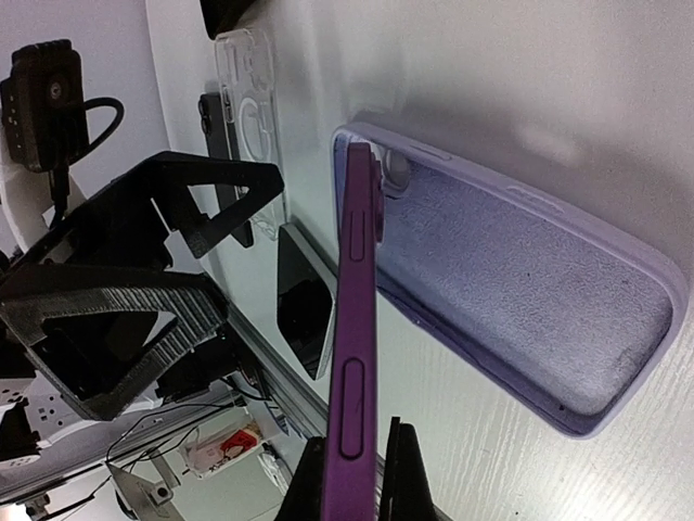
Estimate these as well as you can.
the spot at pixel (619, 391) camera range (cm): 9
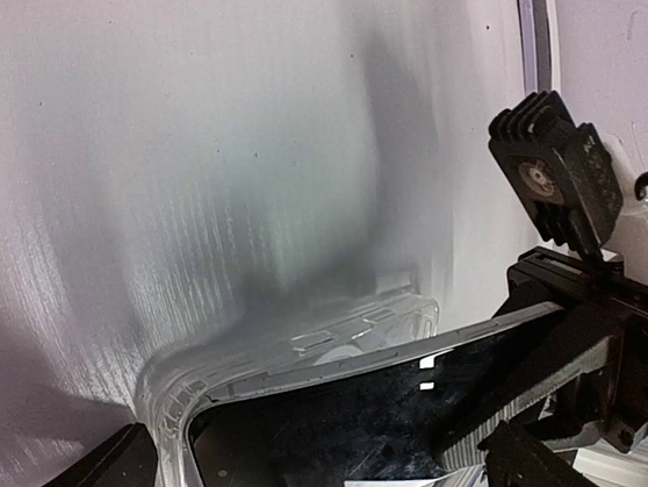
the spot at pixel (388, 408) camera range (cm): 11
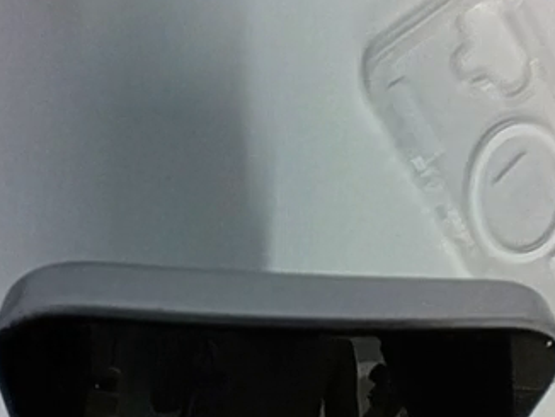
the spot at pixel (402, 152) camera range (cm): 20
